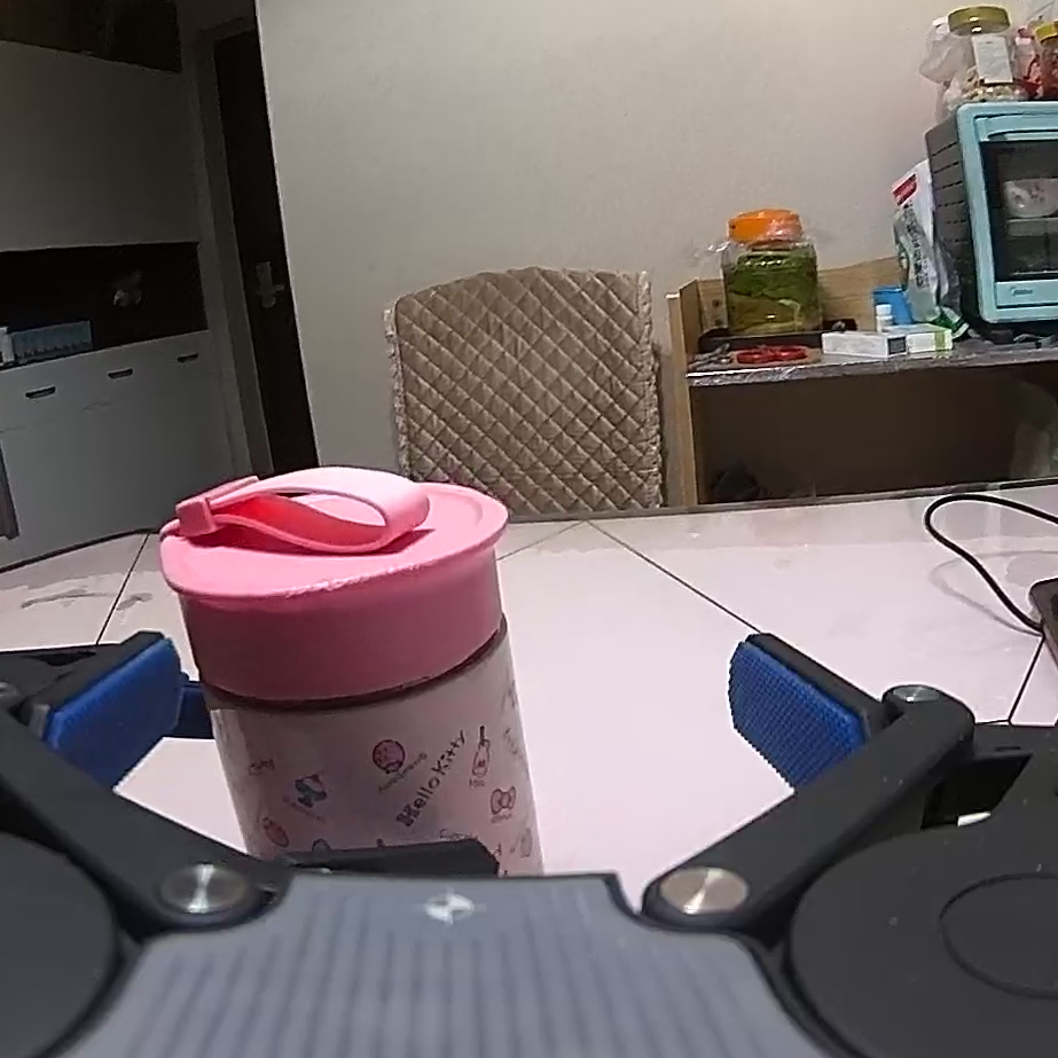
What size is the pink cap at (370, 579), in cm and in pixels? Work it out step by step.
Real size ~ 7.2 cm
Edge pixels: (180, 598), (496, 567)
Size in pixels = sqrt((496 - 180)**2 + (598 - 567)**2) = 318 px
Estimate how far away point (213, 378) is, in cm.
313.5
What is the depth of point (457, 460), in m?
1.323
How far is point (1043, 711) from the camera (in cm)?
27.5
